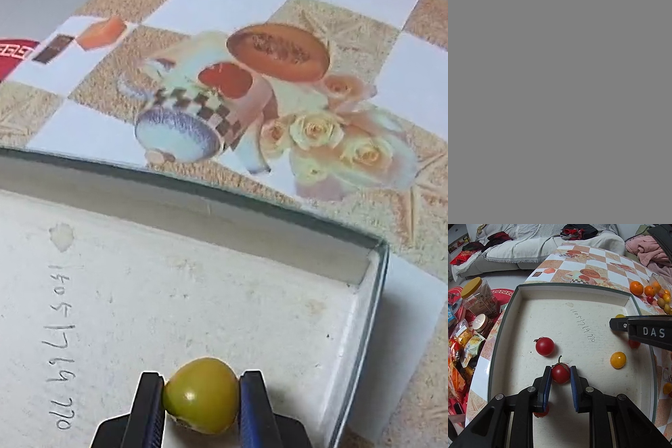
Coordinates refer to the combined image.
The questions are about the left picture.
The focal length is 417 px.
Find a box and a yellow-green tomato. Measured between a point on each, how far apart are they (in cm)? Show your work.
Box: at (101, 251), depth ~ 15.7 cm
Yellow-green tomato: at (199, 394), depth ~ 10.8 cm
Gap in the image plane ~ 5.6 cm
Depth gap = 15.7 - 10.8 = 4.9 cm
Total distance = sqrt(gap in the image plane**2 + depth gap**2) = sqrt(5.6**2 + 4.9**2) = 7.4 cm
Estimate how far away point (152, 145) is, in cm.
17.5
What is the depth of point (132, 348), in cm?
14.3
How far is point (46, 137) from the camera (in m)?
0.19
